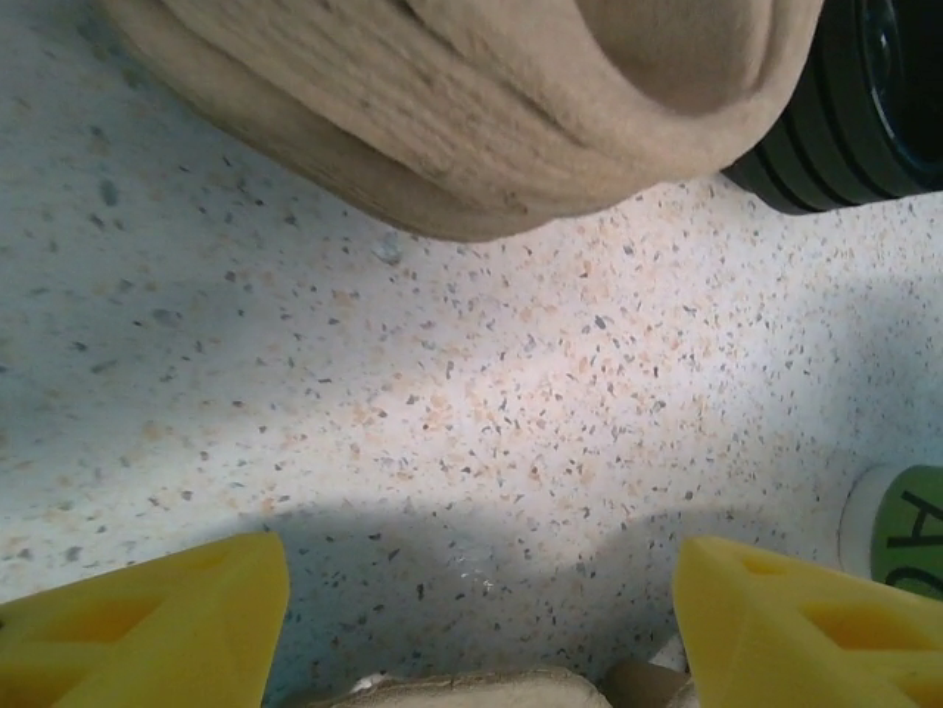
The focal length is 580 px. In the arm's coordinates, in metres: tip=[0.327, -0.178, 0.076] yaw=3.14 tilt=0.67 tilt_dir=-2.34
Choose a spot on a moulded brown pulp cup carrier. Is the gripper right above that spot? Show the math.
Moulded brown pulp cup carrier: pixel (486, 103)
Going straight down, the gripper lands at: (362, 481)
Error right in the picture ≈ -0.013 m, ignoring height (the point only appears right of the landing spot because of the viewpoint)
Error up in the picture ≈ 0.063 m
Picture right, in the arm's axes = (cos(yaw), sin(yaw)) = (cos(3.14), sin(3.14)) = (-1.000, 0.002)
Picture up, in the arm's axes = (-sin(yaw), cos(yaw)) = (-0.002, -1.000)
Move = error right * picture right + error up * picture up = -0.013 * (-1.000, 0.002) + 0.063 * (-0.002, -1.000) = (0.013, -0.063) m
New position = tip + move = (0.327, -0.178) + (0.013, -0.063) = (0.340, -0.241) m
Distance to move = sqrt(0.013^2 + (-0.063)^2) = 0.064 m
Lined up (within 0.02 m)? 0.064 >= 0.02, so no
